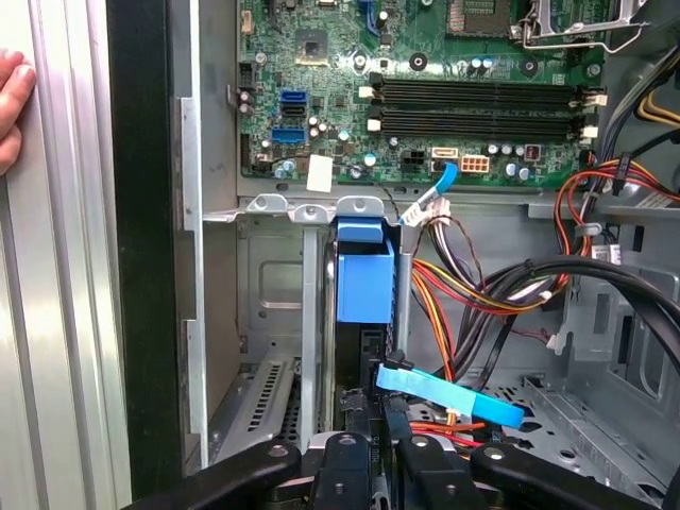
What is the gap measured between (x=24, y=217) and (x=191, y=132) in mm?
256

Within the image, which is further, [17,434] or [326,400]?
[17,434]

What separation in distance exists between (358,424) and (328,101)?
0.716 ft

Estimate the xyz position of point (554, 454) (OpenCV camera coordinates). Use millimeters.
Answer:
(123, 111, 238)

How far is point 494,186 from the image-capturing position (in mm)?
299

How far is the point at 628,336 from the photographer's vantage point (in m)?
0.31

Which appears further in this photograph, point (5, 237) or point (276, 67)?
point (5, 237)

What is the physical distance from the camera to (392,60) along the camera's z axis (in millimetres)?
285

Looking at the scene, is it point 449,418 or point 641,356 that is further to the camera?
point 641,356

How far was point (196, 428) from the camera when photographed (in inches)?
6.21

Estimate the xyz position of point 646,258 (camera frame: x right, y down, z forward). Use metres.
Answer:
(0.178, -0.001, 0.242)

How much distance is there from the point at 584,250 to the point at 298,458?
251 millimetres

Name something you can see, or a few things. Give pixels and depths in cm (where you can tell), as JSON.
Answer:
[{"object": "light-blue flat cable", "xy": [452, 394]}, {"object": "disk", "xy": [363, 278], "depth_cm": 16.1}, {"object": "metal drive cage", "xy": [271, 288], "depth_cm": 32.1}]

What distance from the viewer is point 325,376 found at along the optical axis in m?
0.17

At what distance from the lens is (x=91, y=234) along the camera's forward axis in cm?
31.7

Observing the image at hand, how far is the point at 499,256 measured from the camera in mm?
316

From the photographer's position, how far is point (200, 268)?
150mm
